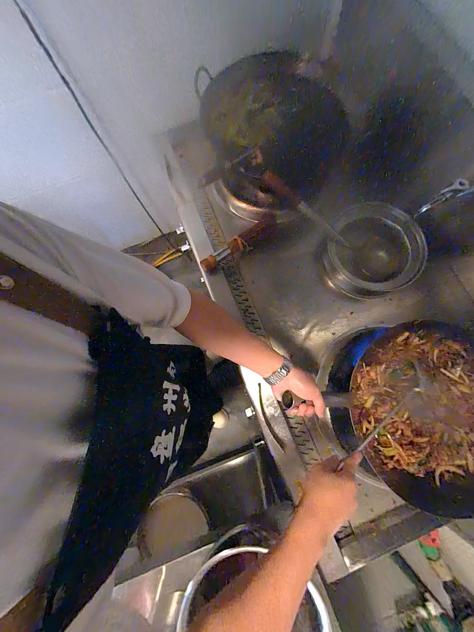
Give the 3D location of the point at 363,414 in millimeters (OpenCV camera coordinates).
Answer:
(300, 233, 488)

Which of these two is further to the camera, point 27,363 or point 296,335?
point 296,335

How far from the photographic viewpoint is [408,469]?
0.460m

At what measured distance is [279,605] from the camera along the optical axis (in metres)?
0.233

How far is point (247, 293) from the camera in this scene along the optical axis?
646 millimetres

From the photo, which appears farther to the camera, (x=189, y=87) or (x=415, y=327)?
(x=415, y=327)

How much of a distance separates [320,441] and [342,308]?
0.380m

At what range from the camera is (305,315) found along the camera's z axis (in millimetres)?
634

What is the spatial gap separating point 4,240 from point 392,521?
86.1 centimetres

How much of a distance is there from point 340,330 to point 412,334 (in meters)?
0.163

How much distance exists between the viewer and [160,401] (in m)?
0.270

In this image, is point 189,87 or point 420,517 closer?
point 189,87

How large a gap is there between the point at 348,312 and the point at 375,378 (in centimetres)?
20.3

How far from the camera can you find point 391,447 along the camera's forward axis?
0.474 m

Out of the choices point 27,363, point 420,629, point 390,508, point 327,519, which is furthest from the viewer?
point 420,629

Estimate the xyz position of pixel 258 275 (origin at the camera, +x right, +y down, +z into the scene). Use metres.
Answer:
(0.068, -0.127, 0.648)

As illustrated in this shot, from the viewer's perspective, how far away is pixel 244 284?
2.114ft

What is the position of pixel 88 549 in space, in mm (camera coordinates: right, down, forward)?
(-116, 182, 161)

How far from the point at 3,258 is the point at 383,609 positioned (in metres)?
1.487

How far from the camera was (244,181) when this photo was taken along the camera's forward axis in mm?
540

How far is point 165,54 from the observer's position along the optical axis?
27.2cm

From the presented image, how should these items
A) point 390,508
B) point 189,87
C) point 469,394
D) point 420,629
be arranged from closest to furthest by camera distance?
point 189,87, point 469,394, point 390,508, point 420,629
